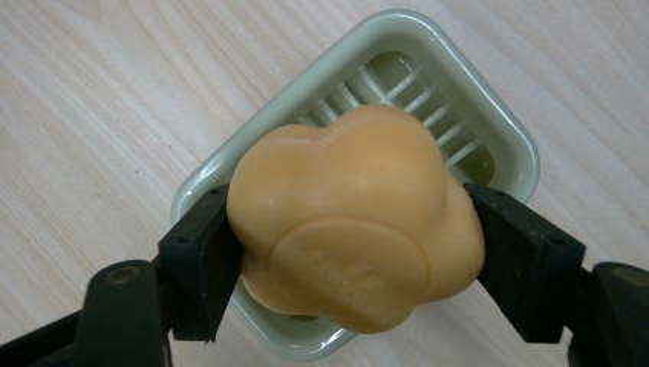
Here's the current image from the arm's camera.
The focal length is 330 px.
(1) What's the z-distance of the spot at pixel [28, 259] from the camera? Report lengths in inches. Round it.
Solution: I'd estimate 7 inches.
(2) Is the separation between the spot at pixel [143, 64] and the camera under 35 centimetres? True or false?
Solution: True.
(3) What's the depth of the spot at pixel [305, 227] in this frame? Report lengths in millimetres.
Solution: Approximately 69 millimetres.
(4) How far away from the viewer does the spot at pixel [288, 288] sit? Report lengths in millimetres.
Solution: Its depth is about 77 millimetres.
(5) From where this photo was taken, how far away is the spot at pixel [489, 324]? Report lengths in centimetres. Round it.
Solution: About 15 centimetres from the camera.
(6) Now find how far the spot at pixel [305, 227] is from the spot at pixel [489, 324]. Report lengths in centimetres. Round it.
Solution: I'd say 13 centimetres.
